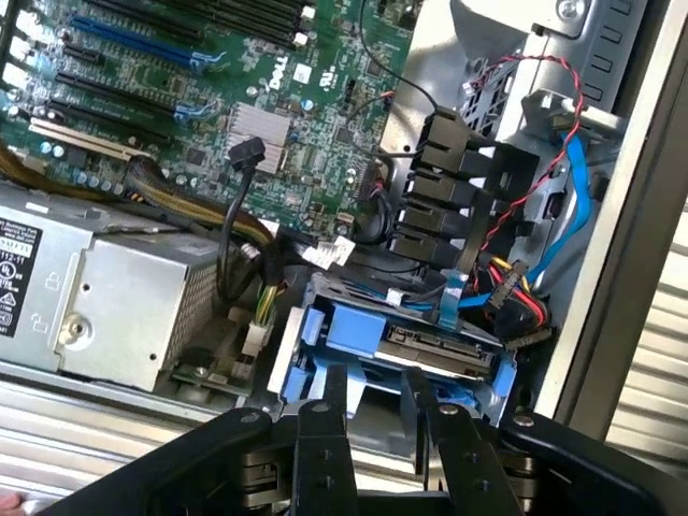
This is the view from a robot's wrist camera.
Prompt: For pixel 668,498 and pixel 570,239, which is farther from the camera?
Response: In this photo, of pixel 668,498 and pixel 570,239, the more distant one is pixel 570,239.

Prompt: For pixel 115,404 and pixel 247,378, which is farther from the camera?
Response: In this photo, of pixel 115,404 and pixel 247,378, the more distant one is pixel 247,378.

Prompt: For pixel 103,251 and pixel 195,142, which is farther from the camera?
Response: In this photo, of pixel 103,251 and pixel 195,142, the more distant one is pixel 195,142.

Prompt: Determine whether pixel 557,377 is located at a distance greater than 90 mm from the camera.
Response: yes

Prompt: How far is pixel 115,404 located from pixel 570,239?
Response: Taking depth into account, pixel 115,404 and pixel 570,239 are 246 mm apart.

